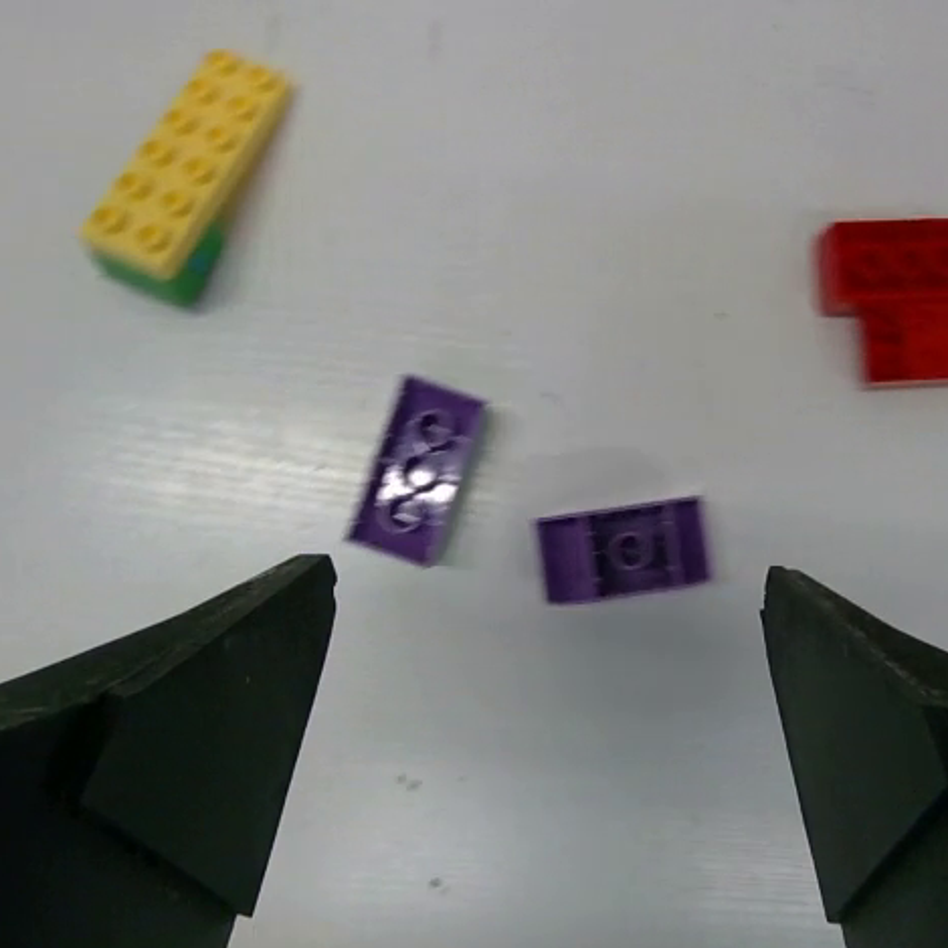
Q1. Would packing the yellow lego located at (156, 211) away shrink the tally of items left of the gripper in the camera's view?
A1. yes

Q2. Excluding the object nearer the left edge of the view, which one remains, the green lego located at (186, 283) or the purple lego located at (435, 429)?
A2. the purple lego

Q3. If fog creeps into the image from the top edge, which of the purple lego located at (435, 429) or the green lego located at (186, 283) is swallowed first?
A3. the green lego

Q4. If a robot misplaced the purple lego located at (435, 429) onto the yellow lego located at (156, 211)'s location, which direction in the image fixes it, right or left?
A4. right

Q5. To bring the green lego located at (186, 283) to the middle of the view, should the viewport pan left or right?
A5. left

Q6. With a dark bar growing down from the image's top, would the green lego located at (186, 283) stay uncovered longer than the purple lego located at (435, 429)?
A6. no

